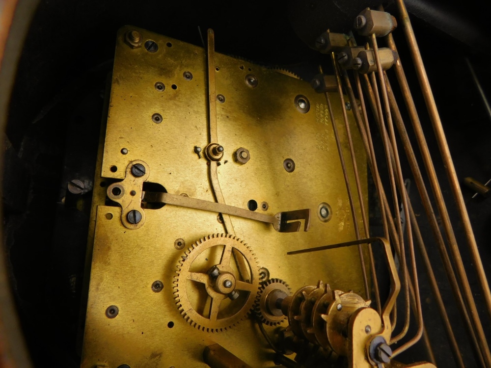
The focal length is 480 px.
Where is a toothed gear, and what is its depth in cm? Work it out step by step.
Position in the image: (217, 284)
Opposite edges: (202, 329), (233, 236)
Size in pixels = √((233 - 202)² + (329 - 236)²) = 98 px
Actual size ≈ 3.8 cm
Distance = focal length · actual size / size in pixels = 480 · 3.8 / 98 = 18.6 cm
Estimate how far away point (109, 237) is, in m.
0.178
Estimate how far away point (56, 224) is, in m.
0.214
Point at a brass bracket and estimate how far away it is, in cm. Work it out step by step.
Position in the image: (235, 211)
Opposite edges: (142, 193), (309, 224)
Size in pixels = √((309 - 142)² + (224 - 193)²) = 170 px
Actual size ≈ 7.1 cm
Distance = focal length · actual size / size in pixels = 480 · 7.1 / 170 = 20.0 cm
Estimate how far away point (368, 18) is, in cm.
18.7
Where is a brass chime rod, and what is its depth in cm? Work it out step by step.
Position in the image: (357, 181)
Opposite edges: (333, 53), (380, 310)
Size in pixels = √((380 - 333)² + (310 - 53)²) = 261 px
Actual size ≈ 11.5 cm
Distance = focal length · actual size / size in pixels = 480 · 11.5 / 261 = 21.1 cm
